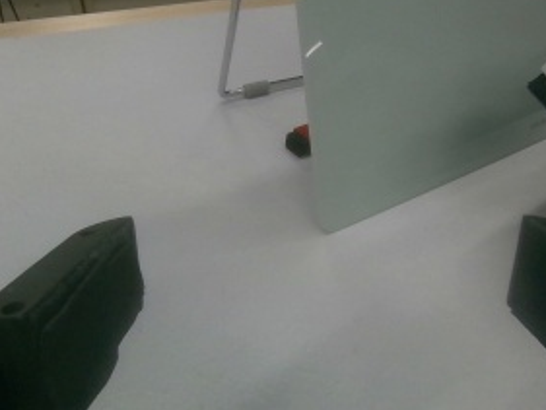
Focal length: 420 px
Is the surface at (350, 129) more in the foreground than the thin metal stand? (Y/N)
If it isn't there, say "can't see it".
Y
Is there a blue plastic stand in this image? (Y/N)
N
